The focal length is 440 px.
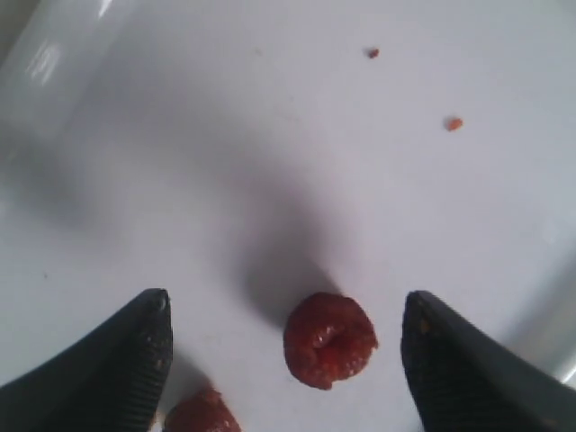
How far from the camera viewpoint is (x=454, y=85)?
135mm

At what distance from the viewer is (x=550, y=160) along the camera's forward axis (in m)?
0.140

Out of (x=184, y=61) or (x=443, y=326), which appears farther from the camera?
(x=184, y=61)

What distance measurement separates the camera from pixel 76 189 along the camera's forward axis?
5.66 inches

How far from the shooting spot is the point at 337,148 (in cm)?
13.9

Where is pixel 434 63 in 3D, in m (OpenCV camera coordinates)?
(0.044, -0.040, 0.134)

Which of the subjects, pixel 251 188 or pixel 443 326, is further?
pixel 251 188

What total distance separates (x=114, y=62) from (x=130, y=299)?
0.250 ft

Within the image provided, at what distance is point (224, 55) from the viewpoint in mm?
135

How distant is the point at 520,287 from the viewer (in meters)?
0.146

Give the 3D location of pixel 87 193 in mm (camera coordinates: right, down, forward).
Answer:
(-64, -2, 144)

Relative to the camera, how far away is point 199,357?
5.96 inches

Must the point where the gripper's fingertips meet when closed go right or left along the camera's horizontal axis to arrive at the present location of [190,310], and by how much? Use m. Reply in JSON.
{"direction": "left", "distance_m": 0.032}

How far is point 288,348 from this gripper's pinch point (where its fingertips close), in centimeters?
1.7

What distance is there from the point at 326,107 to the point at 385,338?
3.13 inches

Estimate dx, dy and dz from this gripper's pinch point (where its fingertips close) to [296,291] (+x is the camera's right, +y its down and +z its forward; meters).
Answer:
(0.004, -0.001, 0.026)

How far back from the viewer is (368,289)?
0.146 m

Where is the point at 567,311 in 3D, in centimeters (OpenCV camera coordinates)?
(9.1, 3.7, 14.6)

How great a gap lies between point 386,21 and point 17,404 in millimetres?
127

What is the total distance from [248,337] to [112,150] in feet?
0.249

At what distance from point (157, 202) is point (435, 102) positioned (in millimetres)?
92

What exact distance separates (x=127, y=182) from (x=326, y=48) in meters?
0.075

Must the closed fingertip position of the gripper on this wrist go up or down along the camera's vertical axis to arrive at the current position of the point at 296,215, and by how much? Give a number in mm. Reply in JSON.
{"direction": "up", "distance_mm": 26}

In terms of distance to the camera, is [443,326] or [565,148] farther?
[565,148]

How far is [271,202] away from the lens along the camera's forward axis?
0.142 metres
